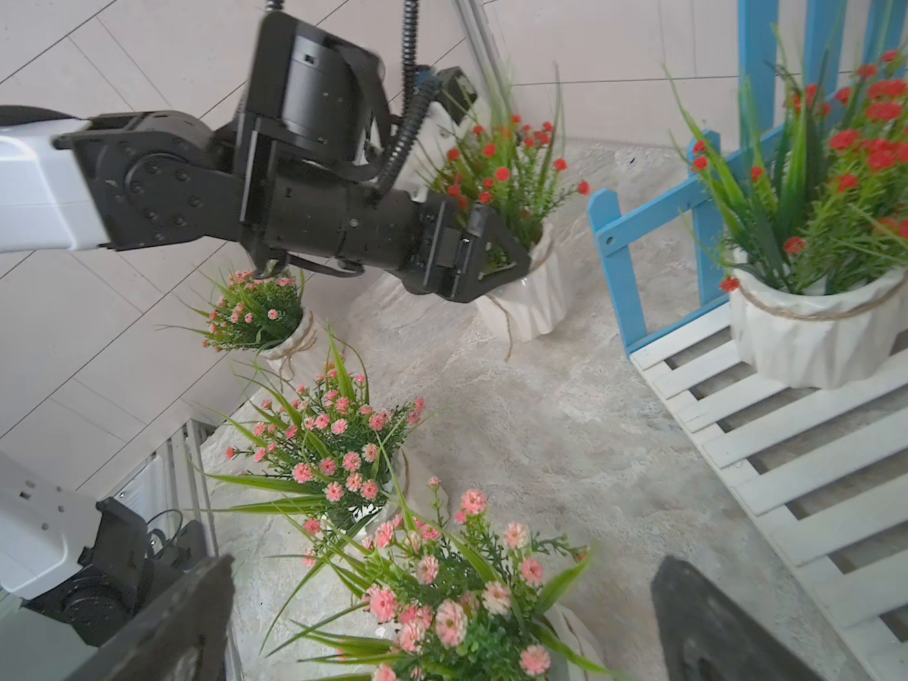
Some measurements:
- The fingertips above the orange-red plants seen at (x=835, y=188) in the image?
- No
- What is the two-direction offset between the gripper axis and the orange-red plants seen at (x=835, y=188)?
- Right: 0.190 metres, up: 0.048 metres
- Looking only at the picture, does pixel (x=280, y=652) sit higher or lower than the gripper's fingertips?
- Lower
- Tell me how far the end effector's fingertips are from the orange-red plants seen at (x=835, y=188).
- About 0.252 metres
